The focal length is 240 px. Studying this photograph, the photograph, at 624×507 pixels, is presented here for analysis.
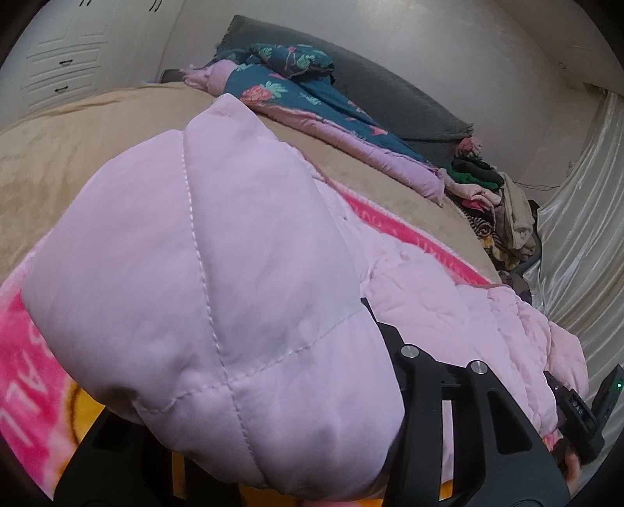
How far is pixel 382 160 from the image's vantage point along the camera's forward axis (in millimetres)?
1018

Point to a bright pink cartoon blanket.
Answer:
[23, 371]

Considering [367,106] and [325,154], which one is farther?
[367,106]

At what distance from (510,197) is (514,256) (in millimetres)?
465

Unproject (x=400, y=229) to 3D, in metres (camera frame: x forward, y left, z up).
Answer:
(0.530, -0.208, 0.043)

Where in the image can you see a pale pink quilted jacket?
[195,254]

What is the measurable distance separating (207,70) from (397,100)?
1.352 metres

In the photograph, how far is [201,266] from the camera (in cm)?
5.9

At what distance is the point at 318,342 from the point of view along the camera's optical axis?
6.7 cm

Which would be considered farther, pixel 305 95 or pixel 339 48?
pixel 339 48

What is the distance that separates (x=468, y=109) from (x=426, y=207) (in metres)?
1.494

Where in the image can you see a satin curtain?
(585, 195)

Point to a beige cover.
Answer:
(98, 137)

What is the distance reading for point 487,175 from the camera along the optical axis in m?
1.358

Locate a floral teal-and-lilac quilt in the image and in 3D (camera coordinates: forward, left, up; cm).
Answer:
(293, 94), at (93.4, 8.2, 70.4)

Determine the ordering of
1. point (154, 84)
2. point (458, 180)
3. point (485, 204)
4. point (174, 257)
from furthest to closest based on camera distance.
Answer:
point (458, 180), point (485, 204), point (154, 84), point (174, 257)

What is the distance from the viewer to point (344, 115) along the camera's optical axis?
42.00 inches

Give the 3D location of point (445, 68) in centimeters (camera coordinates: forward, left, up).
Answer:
(135.8, -113.4, 152.4)

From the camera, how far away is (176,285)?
54 millimetres

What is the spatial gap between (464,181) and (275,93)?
135.0cm

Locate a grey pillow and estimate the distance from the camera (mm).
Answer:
(390, 101), 1499 mm

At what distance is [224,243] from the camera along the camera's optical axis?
2.49 inches

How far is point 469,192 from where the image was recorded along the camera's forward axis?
1.328 metres
